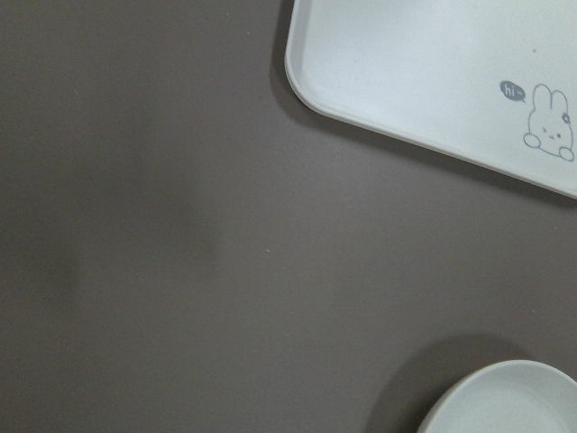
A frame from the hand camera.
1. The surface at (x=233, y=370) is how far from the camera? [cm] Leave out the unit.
25.0
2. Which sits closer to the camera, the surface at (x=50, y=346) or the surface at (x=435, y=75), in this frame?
surface at (x=50, y=346)
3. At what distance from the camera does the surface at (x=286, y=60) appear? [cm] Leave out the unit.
28.3
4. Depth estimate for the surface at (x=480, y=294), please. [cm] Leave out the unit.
31.8
